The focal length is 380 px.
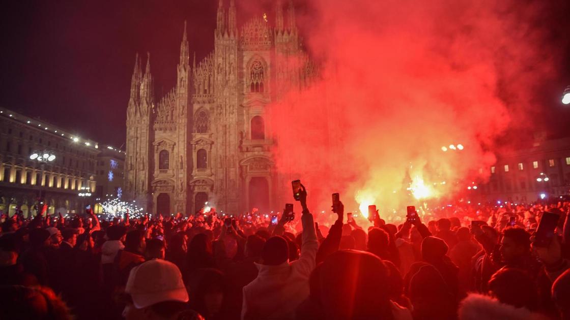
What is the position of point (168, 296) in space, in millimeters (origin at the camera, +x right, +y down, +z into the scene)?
(-696, 818, 2262)

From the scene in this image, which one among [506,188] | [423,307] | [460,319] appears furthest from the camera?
[506,188]

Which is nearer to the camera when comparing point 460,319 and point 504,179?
point 460,319

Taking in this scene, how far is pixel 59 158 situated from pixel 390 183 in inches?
1766

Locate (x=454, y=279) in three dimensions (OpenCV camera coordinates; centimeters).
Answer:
(184, 130, 411)

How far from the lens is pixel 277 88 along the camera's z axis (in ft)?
122

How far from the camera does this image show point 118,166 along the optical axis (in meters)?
74.1

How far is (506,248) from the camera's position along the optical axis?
3775mm

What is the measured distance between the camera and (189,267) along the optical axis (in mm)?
4652

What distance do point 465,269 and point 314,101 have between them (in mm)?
32958

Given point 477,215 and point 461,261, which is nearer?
point 461,261

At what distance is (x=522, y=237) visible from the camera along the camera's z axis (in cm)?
373

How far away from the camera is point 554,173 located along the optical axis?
5500 centimetres

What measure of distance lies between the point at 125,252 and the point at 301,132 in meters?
32.7

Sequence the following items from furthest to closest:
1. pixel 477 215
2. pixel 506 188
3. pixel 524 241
pixel 506 188 → pixel 477 215 → pixel 524 241

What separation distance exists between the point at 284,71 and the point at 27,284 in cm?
3549

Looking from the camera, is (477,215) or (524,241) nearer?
(524,241)

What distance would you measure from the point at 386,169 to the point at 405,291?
98.5 feet

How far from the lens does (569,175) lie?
52.4 m

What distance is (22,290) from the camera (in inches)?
70.2

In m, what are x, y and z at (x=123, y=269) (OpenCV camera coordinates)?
(-1.79, 1.23, 4.20)

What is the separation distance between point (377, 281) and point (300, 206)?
3330cm

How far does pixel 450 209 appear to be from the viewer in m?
25.8
